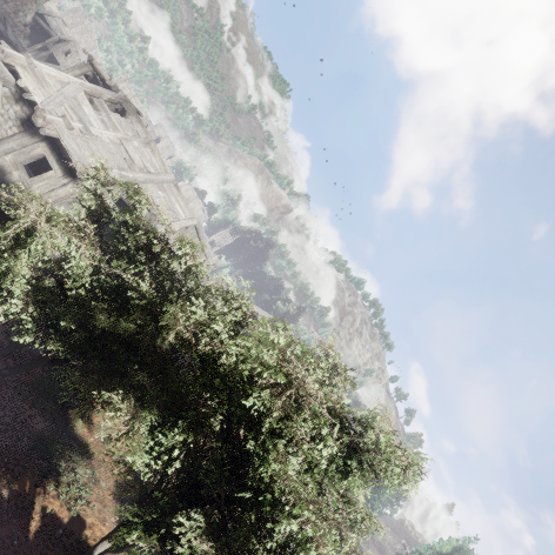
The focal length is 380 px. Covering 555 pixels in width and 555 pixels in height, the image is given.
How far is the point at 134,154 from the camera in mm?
19044

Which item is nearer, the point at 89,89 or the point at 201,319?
the point at 201,319

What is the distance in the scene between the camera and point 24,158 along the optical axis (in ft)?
51.4

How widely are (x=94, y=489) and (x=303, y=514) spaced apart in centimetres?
968

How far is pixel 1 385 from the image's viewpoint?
1298 cm

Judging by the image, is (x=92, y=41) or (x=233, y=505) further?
(x=92, y=41)

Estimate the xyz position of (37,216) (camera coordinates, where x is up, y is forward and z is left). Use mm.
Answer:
(1157, 8230, 4861)

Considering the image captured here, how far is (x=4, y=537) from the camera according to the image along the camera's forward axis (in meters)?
8.40

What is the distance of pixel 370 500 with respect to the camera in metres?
32.5

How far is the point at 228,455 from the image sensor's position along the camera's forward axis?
850cm

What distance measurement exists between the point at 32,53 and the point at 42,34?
3.40m

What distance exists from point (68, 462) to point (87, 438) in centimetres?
293

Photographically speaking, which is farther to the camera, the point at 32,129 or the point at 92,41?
the point at 92,41

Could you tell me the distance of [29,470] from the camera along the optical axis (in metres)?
10.3

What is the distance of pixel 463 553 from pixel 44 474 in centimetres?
4112

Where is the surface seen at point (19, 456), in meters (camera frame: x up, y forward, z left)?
(-5.00, 10.45, 7.05)

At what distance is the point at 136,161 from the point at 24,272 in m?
11.3

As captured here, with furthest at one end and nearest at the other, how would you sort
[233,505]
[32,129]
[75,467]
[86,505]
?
[32,129] > [75,467] > [86,505] > [233,505]

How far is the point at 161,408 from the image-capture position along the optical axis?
759cm

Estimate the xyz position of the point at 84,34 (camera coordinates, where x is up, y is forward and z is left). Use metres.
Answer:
(46.92, 82.30, 37.52)

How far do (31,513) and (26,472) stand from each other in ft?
3.71

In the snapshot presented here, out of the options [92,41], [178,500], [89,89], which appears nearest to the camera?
[178,500]

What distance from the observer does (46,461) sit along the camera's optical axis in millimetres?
11289
